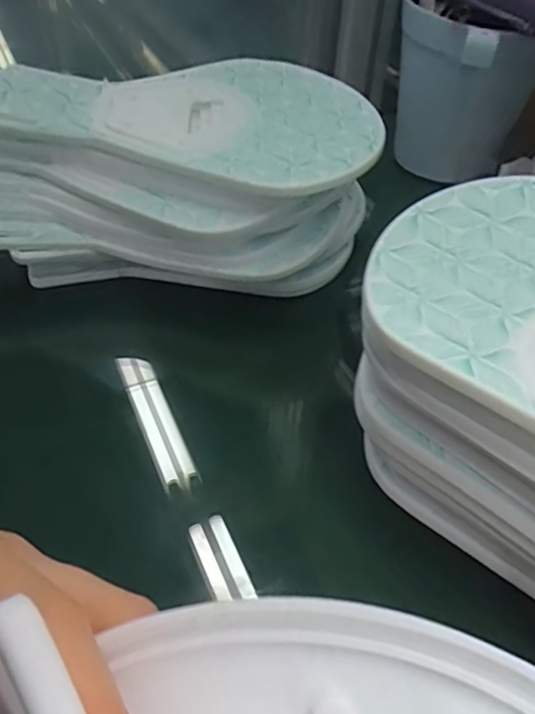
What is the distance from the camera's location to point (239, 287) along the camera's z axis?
44.2 cm

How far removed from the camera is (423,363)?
0.232 meters

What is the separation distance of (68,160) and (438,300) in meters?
0.276

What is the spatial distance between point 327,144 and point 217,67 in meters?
0.158

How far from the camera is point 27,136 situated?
1.292 ft

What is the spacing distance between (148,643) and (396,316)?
6.68 inches

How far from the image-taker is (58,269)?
0.434m

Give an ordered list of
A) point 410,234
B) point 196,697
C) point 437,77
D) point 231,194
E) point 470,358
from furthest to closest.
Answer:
point 437,77, point 231,194, point 410,234, point 470,358, point 196,697

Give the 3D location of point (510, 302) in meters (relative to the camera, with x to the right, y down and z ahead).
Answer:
(0.110, -0.025, 0.258)

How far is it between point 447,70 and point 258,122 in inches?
8.65

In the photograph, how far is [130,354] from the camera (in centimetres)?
51.7

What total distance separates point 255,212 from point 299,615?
301 mm

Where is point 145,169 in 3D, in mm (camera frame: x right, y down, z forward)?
(-81, -125, 391)

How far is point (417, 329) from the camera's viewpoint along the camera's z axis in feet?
0.784

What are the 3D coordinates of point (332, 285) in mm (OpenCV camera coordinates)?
(53, -58, 468)

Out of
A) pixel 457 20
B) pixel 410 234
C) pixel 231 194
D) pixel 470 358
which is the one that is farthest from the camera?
pixel 457 20

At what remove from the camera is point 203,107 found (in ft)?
1.438

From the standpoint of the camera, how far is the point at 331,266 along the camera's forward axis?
453 millimetres

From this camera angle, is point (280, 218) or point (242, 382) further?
point (242, 382)

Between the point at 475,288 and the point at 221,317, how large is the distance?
23.9cm

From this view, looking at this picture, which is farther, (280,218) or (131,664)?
(280,218)

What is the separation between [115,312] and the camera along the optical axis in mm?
481
